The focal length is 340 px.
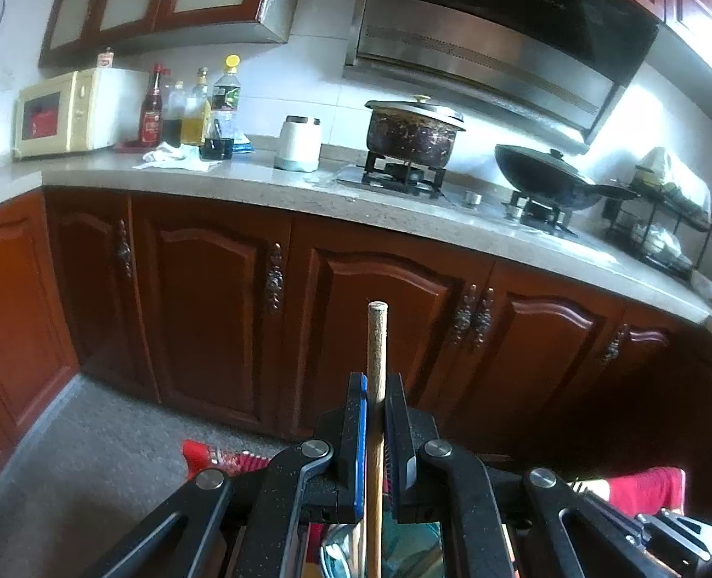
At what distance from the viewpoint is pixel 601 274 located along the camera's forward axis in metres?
0.590

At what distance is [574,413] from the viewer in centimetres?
79.5

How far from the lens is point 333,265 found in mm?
666

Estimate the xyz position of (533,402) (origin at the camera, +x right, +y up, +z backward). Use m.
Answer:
(0.475, -0.302, -0.784)

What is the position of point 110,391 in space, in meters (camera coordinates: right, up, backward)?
(-0.908, -0.363, -0.961)

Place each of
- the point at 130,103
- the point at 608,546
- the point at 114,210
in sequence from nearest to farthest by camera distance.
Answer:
the point at 608,546
the point at 114,210
the point at 130,103

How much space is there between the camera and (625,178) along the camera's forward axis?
0.967 meters

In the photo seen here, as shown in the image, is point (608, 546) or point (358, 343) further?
point (358, 343)

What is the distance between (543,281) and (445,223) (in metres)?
0.257

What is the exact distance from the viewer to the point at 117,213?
641mm

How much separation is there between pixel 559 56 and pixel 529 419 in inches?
43.97

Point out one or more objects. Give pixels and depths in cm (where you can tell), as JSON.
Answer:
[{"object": "wok", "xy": [547, 172], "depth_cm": 69.2}, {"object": "counter", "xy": [266, 180], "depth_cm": 60.2}, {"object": "metal spoon", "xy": [340, 554], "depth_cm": 21.8}, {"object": "pot", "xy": [411, 128], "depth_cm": 68.2}, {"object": "dish rack", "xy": [656, 218], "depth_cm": 82.5}, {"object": "wooden chopstick", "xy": [376, 350]}]

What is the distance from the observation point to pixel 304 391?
2.703 feet

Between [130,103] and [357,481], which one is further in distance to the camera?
[130,103]

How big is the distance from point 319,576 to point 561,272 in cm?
66.9

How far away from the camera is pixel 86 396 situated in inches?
35.38

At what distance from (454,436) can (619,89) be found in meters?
1.238

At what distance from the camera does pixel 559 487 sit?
0.057 meters
